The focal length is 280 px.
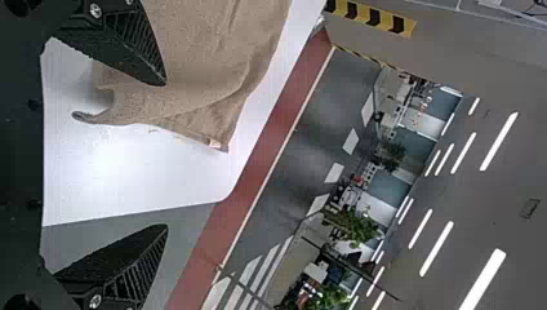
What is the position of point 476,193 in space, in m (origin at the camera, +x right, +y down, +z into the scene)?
(3.810, 0.753, 5.318)

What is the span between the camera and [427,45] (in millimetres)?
2114

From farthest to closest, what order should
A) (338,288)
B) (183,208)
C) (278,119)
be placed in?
(338,288) → (278,119) → (183,208)

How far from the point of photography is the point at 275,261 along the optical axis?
6039 mm

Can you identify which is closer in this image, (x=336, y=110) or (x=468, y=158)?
(x=336, y=110)

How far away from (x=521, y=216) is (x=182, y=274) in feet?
12.849

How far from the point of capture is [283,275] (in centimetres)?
760.9

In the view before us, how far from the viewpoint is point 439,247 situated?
554.0 centimetres

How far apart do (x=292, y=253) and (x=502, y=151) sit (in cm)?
505.4

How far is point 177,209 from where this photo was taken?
202.2 centimetres

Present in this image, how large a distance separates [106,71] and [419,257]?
7709mm

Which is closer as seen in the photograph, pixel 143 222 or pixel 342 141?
pixel 143 222

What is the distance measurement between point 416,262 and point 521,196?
12.173ft

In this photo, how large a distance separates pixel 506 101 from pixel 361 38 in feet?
4.297

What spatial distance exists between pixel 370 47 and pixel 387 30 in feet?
1.600

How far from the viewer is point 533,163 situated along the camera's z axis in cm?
384.0

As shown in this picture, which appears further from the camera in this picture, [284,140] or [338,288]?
[338,288]

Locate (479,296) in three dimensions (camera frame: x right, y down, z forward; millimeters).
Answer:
(2389, 1691, 3292)

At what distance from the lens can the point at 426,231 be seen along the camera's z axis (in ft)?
23.878

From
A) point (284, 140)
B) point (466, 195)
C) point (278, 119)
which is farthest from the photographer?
point (466, 195)

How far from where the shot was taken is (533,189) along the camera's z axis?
349.1cm

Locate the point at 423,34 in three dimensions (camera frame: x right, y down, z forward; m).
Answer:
(1.072, -0.877, 2.040)

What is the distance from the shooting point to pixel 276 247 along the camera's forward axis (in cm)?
550.5
